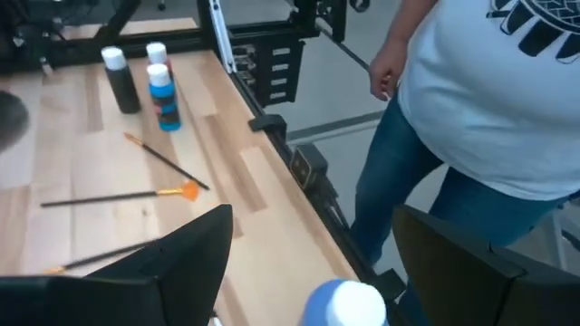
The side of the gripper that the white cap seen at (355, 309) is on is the right.
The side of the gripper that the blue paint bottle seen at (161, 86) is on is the left.
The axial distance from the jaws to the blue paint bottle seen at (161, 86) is 329 mm.
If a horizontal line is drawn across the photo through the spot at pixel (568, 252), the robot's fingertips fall above it.
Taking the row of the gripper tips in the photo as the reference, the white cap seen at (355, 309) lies below it.
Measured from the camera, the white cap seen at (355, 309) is 159 mm away.
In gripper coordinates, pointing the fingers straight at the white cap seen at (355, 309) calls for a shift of 25 mm right and 72 mm down.
